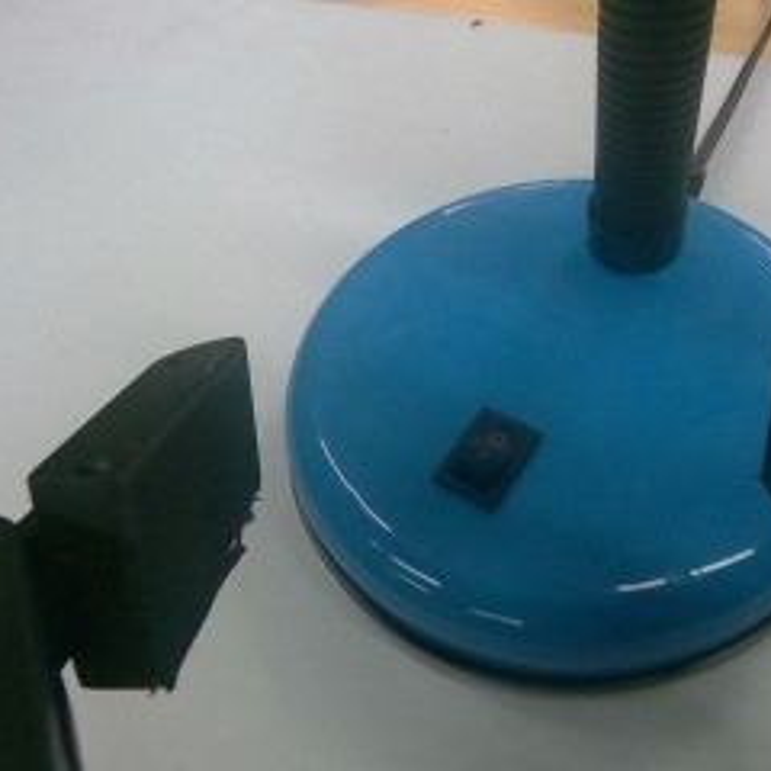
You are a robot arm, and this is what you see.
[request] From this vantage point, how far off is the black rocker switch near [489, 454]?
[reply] Maybe 0.150 m.
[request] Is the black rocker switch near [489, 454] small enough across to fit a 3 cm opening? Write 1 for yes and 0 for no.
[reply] 1
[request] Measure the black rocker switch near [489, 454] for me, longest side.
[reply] 0.021 m end to end.
